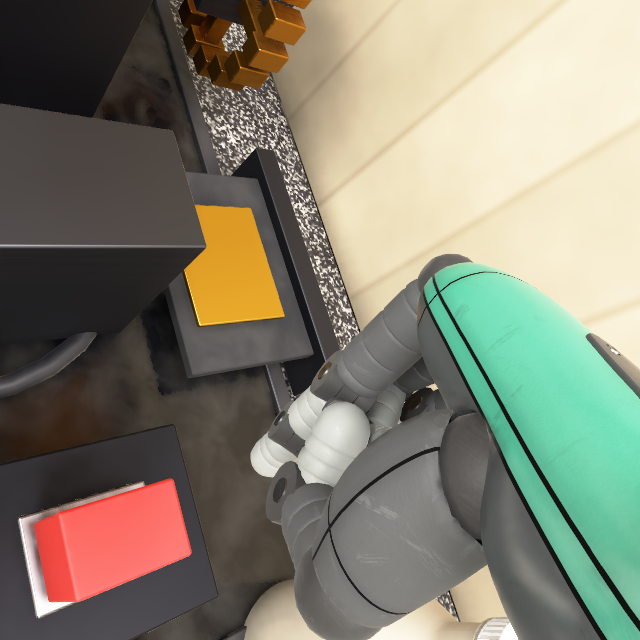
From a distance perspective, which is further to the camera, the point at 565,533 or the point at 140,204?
the point at 140,204

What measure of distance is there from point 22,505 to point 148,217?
18.3 centimetres

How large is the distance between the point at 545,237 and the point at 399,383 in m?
0.38

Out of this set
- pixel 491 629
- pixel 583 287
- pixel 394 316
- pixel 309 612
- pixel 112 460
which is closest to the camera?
pixel 309 612

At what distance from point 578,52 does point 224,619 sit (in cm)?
54.8

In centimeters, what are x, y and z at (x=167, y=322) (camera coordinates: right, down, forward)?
(-13.8, 0.2, 50.6)

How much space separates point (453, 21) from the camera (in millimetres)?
553

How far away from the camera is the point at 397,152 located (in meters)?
0.62

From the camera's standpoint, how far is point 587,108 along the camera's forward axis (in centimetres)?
46.8

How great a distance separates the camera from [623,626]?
0.213 feet

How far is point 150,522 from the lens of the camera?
0.30 metres

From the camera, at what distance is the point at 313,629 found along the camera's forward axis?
11.8 cm

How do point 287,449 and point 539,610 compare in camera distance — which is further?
point 287,449

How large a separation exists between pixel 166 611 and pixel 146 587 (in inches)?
0.78

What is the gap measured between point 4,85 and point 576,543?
52.1 cm

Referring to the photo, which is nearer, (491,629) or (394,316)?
(394,316)

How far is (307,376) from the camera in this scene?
0.56 metres

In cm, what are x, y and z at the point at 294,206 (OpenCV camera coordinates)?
(-3.2, -14.1, 69.4)

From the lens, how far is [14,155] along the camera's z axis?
0.996 ft

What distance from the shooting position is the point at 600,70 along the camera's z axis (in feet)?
1.50

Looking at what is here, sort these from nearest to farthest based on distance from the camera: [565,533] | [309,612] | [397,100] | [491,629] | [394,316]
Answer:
[565,533], [309,612], [394,316], [491,629], [397,100]

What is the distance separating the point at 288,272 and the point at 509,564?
501 mm

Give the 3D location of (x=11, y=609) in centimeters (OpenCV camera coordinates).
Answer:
(-16.6, 15.5, 29.9)
